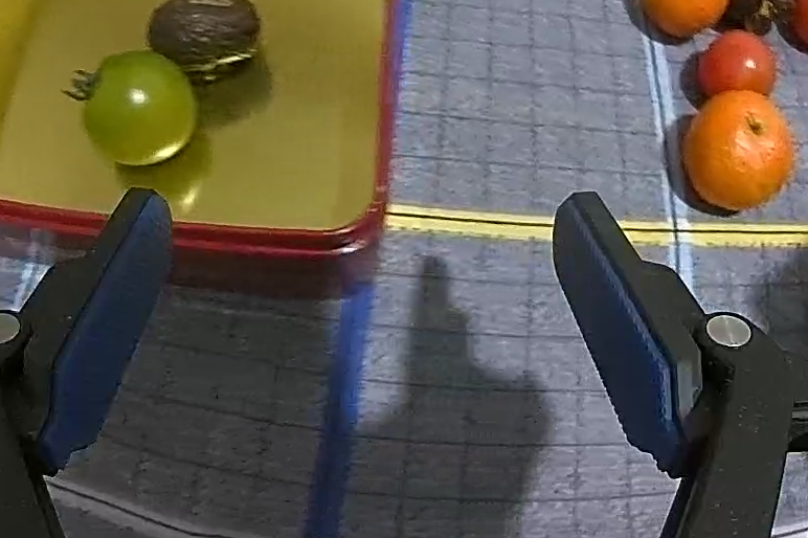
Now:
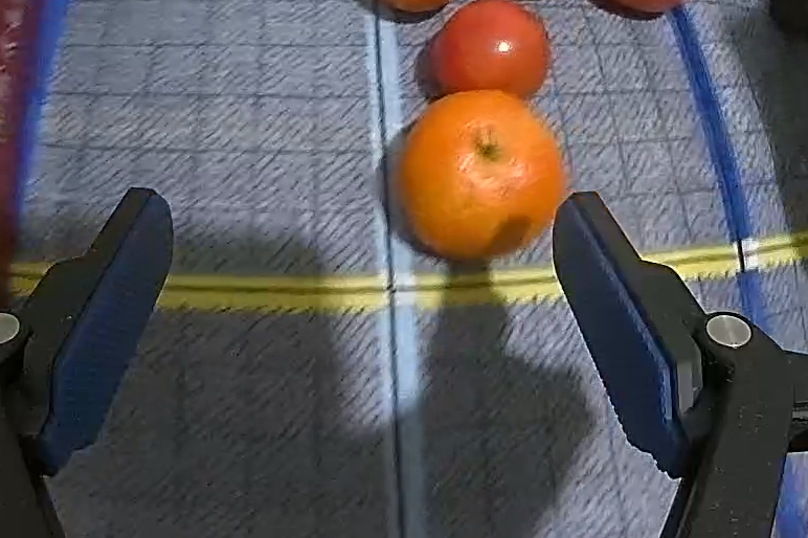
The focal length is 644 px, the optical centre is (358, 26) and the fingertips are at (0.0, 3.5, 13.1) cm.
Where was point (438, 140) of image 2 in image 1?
[720, 121]
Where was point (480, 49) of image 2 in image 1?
[735, 64]
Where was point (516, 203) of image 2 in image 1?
[771, 165]
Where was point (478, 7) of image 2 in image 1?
[729, 36]
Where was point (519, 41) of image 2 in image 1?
[760, 61]
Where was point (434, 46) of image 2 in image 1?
[699, 61]
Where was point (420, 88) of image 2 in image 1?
[684, 92]
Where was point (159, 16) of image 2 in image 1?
[489, 21]
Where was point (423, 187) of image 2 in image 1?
[709, 154]
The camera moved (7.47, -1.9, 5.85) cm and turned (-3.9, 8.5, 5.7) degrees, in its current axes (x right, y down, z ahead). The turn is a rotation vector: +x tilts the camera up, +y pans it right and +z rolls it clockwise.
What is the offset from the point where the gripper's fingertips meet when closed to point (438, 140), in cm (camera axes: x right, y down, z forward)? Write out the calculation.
Match in image 1: (720, 121)
Lens distortion: too large to triangulate
Depth ≈ 14.2 cm
Right of the camera = (x - centre x) · depth / focal length = (438 - 358) · 14.2 / 644 = 1.8 cm
Down from the camera = (y - centre y) · depth / focal length = (140 - 26) · 14.2 / 644 = 2.5 cm
From the fingertips = (right, down, depth) - fingertips = (1.8, 2.5, 14.2) - (0.0, 3.5, 13.1) = (1.8, -1.0, 1.1) cm
Between the fingers? maybe
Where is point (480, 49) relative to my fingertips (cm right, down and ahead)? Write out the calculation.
Match in image 1: (735, 64)
Lens distortion: too large to triangulate
Depth ≈ 16.3 cm
Right of the camera = (x - centre x) · depth / focal length = (480 - 358) · 16.3 / 644 = 3.1 cm
Down from the camera = (y - centre y) · depth / focal length = (49 - 26) · 16.3 / 644 = 0.6 cm
From the fingertips = (right, down, depth) - fingertips = (3.1, 0.6, 16.3) - (0.0, 3.5, 13.1) = (3.1, -2.9, 3.2) cm
Between the fingers? no
